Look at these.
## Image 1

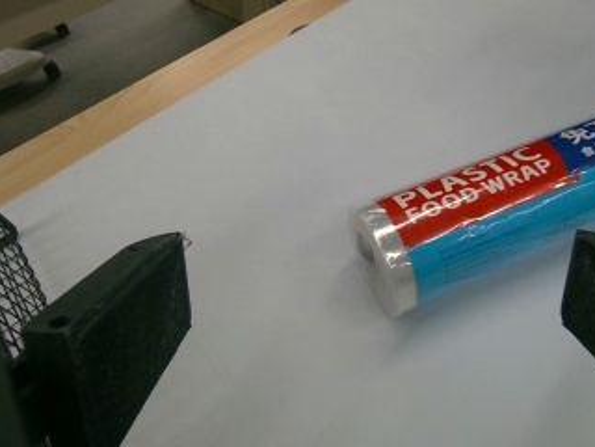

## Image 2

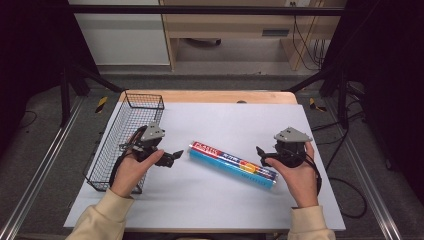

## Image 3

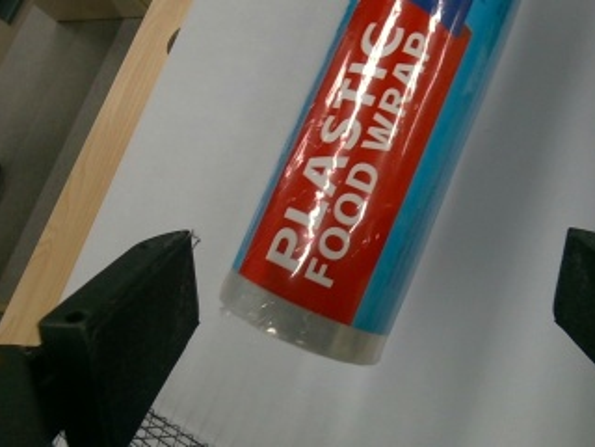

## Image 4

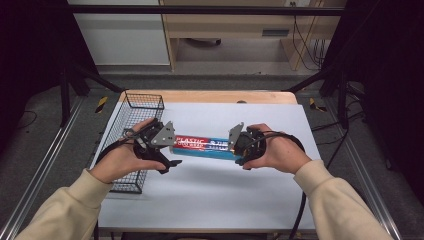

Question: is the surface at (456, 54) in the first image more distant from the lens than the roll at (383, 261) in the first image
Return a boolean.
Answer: true

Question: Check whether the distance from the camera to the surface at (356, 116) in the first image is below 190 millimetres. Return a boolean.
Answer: false

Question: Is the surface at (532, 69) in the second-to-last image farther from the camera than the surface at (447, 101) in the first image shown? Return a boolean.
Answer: false

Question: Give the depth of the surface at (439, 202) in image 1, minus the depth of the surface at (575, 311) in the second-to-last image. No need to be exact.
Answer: 98 millimetres

